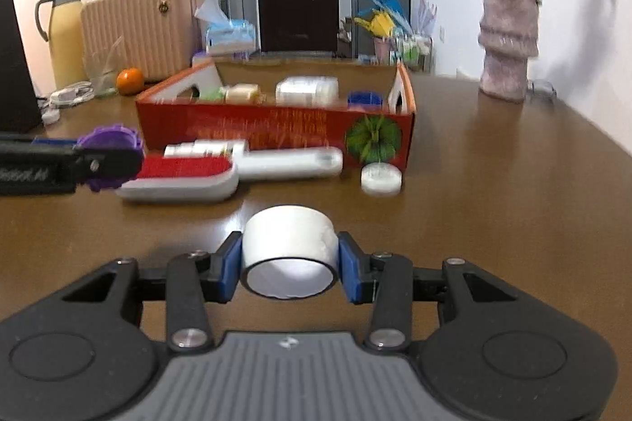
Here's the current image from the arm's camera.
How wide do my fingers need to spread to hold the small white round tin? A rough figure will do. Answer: 41mm
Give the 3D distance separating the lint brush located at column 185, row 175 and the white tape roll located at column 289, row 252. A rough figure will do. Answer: 213mm
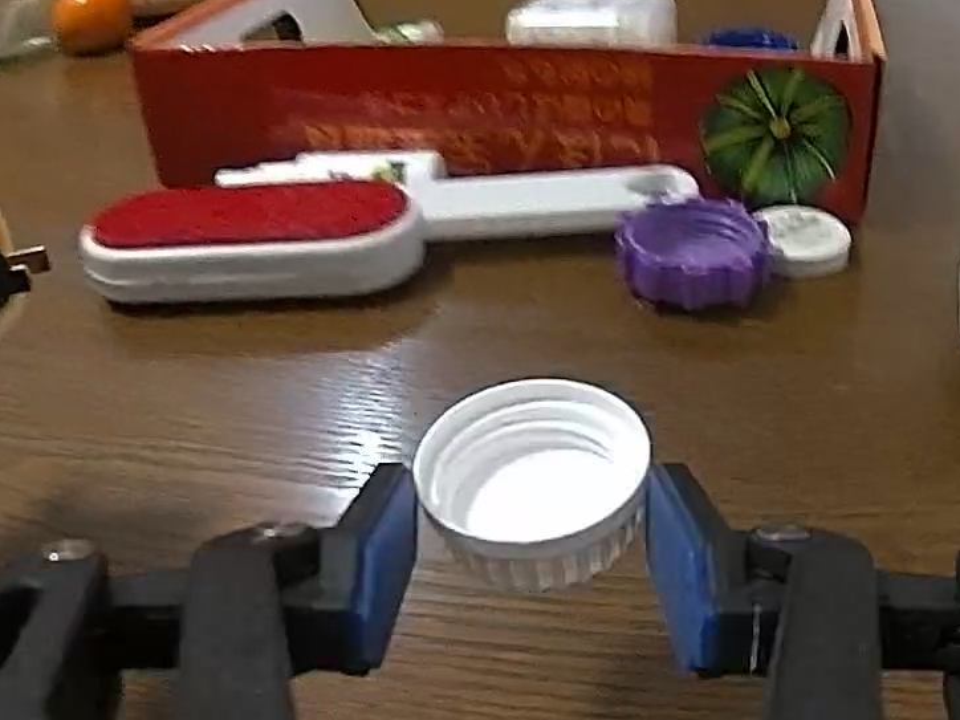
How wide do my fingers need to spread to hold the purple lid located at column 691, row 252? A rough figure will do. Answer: 52mm
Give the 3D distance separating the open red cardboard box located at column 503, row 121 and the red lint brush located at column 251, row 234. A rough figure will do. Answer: 112mm
